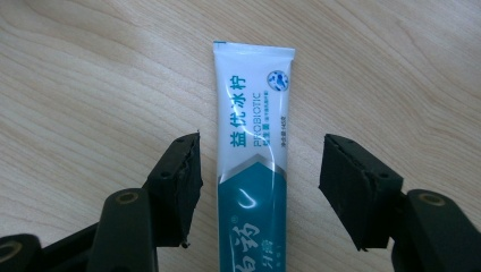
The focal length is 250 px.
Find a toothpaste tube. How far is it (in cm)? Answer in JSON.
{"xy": [253, 66], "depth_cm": 13.4}
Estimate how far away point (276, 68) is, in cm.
13.5
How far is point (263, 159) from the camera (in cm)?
12.4
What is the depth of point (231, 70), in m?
0.133
